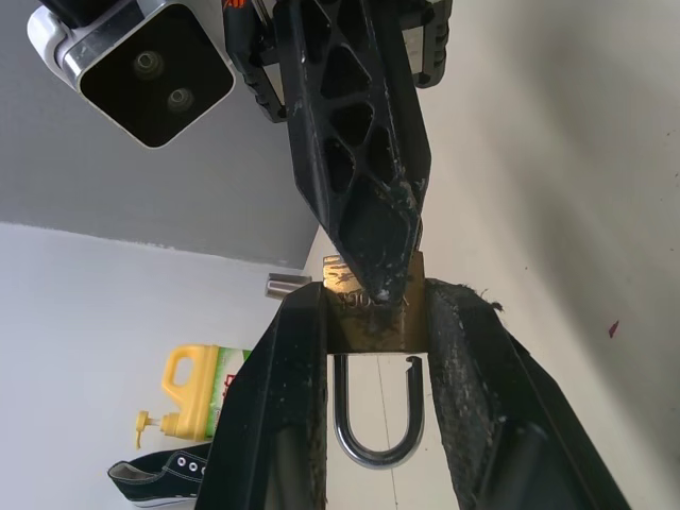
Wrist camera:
The brass padlock at (372,310) is how far from the camera?
around 0.088 m
Pixel (537,386) is how far from the camera?
around 0.064 m
Pixel (191,26) is how far from the camera?
around 0.123 m
